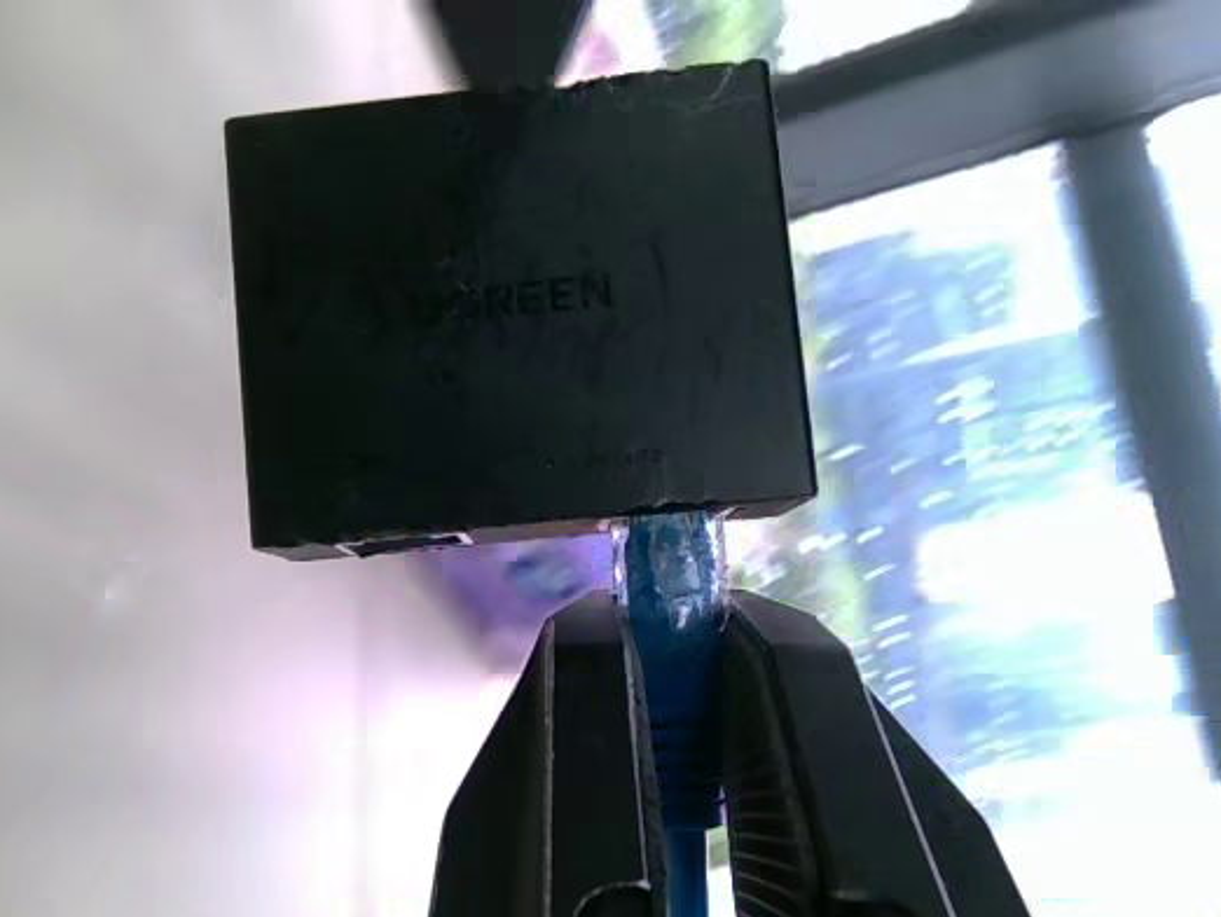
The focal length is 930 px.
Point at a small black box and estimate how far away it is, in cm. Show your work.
Position in the image: (520, 314)
Edges: (240, 339), (792, 285)
Size in pixels = √((792 - 240)² + (339 - 285)²) = 555 px
Physical size ≈ 5.3 cm
Depth = focal length · physical size / size in pixels = 930 · 5.3 / 555 = 8.9 cm
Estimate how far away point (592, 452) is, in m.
0.086
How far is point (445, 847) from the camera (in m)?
0.066
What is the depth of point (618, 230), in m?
0.088
